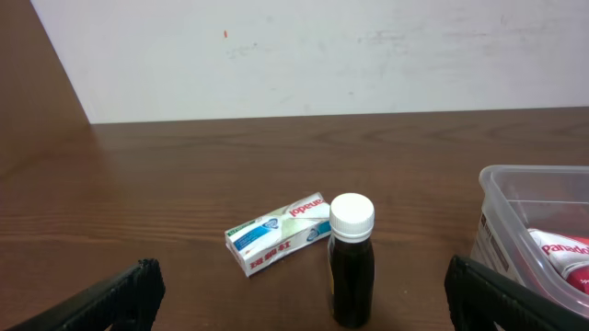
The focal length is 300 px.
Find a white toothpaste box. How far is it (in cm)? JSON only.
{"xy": [269, 237], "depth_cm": 28.9}
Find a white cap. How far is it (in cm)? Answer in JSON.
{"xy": [352, 208], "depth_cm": 19.7}
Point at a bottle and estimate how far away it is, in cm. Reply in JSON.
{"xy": [351, 256], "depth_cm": 20.0}
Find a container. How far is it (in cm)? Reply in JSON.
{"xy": [537, 194], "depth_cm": 24.9}
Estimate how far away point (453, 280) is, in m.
0.091
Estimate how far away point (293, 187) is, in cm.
41.5
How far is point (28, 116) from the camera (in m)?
0.555
